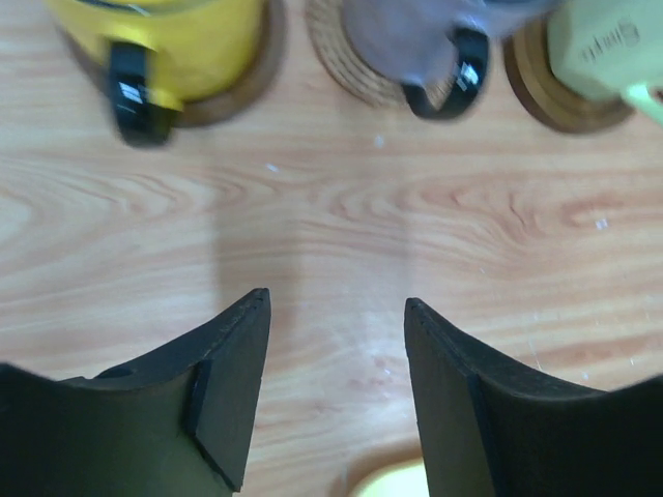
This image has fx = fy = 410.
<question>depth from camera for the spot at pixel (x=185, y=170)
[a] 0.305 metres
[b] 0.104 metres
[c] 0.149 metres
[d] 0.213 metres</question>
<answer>d</answer>
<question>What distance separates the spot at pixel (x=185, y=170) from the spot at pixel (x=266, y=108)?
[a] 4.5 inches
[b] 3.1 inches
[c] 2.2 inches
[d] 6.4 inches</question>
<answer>c</answer>
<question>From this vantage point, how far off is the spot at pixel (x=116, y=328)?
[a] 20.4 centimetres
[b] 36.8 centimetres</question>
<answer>a</answer>
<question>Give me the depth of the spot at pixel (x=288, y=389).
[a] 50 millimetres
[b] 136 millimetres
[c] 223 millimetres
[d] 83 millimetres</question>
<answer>c</answer>
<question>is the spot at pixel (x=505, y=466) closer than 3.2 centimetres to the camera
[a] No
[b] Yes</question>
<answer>a</answer>
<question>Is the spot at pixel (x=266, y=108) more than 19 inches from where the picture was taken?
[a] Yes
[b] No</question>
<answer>b</answer>
